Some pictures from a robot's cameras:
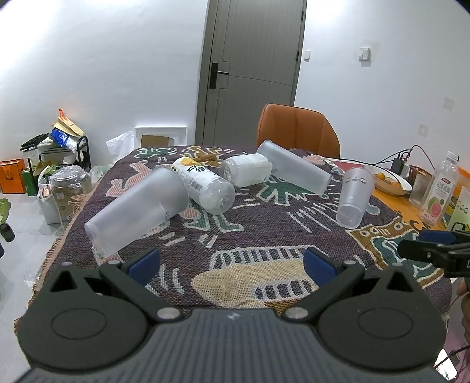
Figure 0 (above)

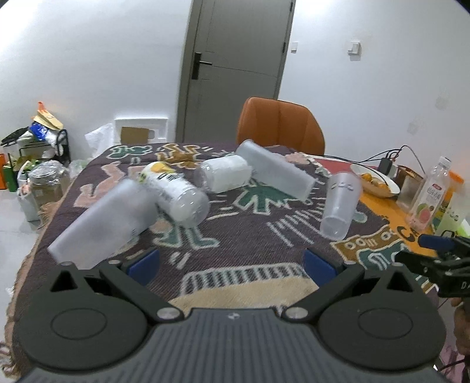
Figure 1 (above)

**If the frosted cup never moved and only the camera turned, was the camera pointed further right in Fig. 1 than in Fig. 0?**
no

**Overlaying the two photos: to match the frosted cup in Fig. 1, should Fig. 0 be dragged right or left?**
right

